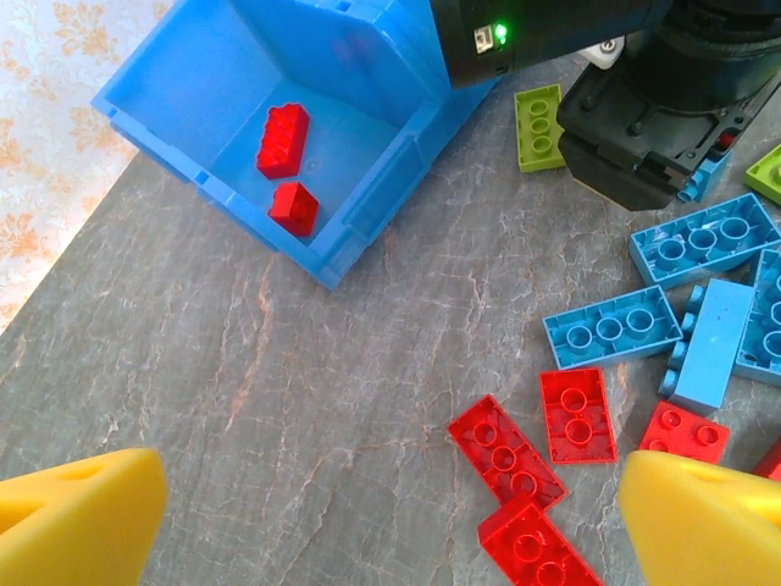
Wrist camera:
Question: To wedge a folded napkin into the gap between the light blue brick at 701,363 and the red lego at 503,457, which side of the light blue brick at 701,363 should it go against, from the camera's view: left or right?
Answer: left

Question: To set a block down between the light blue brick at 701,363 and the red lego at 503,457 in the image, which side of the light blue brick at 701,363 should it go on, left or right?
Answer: left

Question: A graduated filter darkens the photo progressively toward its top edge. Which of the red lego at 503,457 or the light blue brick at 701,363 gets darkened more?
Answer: the light blue brick

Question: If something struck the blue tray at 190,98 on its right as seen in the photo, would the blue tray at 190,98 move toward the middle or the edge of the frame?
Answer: the edge

